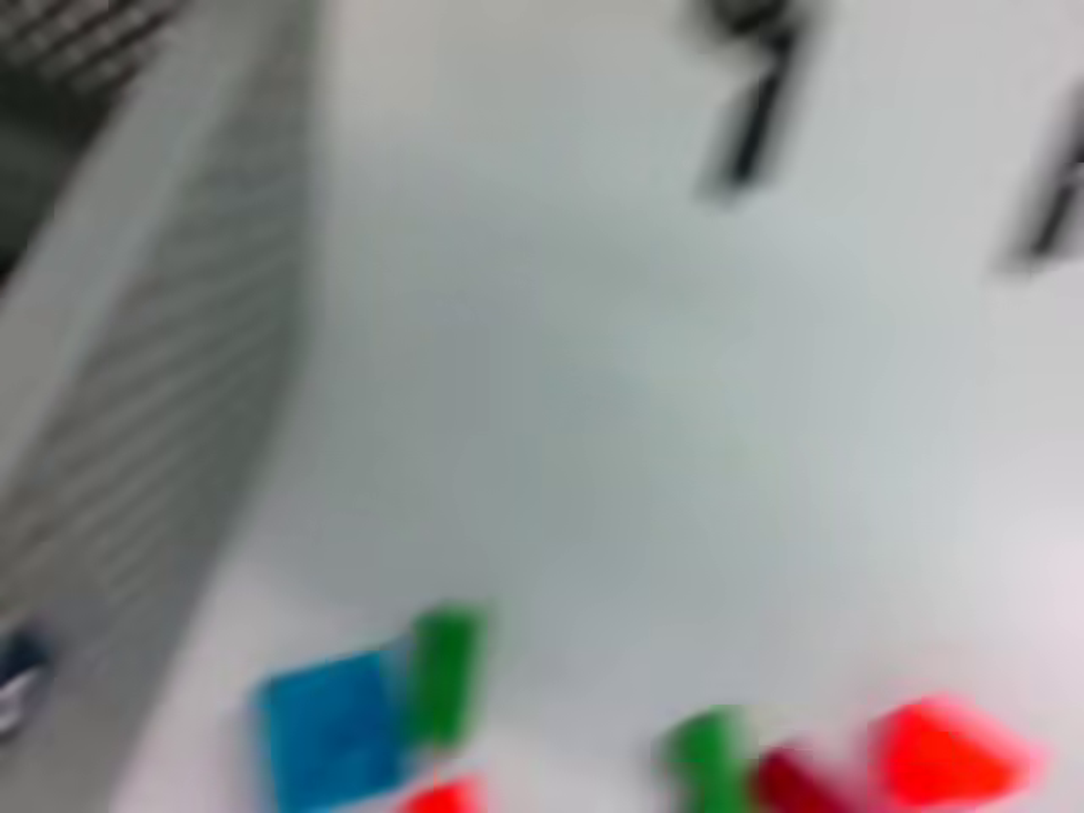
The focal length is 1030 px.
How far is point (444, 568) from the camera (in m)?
0.26
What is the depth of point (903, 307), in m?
0.32
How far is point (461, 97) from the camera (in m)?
0.33
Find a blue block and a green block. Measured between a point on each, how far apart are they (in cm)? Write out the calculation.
Blue block: at (329, 718), depth ≈ 23.3 cm
Green block: at (449, 634), depth ≈ 24.8 cm
Gap in the image plane ≈ 3.0 cm
Depth gap = 24.8 - 23.3 = 1.5 cm
Straight-line distance = √(gap in the image plane² + depth gap²) = √(3.0² + 1.5²) = 3.4 cm
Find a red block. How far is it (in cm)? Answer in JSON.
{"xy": [939, 754], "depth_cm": 25.9}
